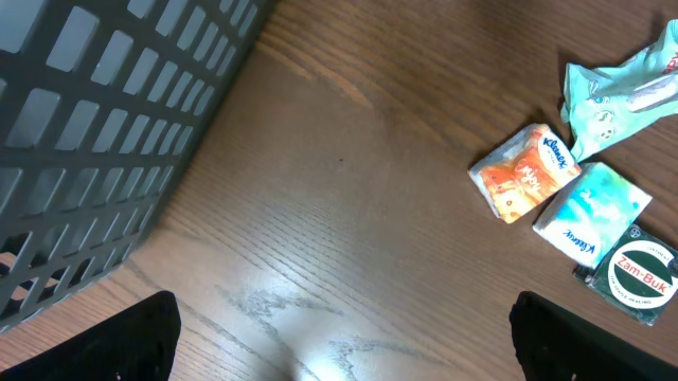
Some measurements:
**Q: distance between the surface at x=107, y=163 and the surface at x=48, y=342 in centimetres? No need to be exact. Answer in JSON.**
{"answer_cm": 28}

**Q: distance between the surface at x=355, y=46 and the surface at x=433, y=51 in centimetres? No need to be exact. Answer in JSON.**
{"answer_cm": 7}

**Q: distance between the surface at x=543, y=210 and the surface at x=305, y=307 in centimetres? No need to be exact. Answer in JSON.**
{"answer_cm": 23}

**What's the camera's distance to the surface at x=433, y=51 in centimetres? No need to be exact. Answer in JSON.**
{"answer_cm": 31}

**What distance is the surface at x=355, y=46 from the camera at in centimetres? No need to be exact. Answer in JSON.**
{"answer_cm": 31}

